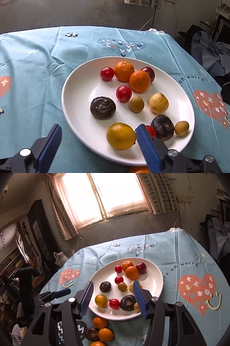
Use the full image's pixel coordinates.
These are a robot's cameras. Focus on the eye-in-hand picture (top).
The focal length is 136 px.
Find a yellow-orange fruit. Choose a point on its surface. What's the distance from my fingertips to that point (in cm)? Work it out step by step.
Where the fingertips would meet: pixel (98, 126), depth ≈ 13.1 cm
Yellow-orange fruit: pixel (121, 136), depth ≈ 17.1 cm
Ahead = object depth - fingertip depth = 17.1 - 13.1 = 4.0 cm
Right of the fingertips ≈ 3.0 cm
Down from the fingertips ≈ 2.6 cm
Total distance = sqrt(ahead^2 + right^2 + down^2) = sqrt(4.0^2 + 3.0^2 + 2.6^2) = 5.6 cm
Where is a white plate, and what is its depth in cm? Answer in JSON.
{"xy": [76, 91], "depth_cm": 25.0}
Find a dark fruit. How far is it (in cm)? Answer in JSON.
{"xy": [163, 127], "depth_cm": 19.4}
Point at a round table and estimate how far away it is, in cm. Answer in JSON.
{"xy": [10, 91], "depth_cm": 23.7}
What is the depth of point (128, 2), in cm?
69.3
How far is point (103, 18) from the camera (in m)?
0.951
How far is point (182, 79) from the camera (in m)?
0.331
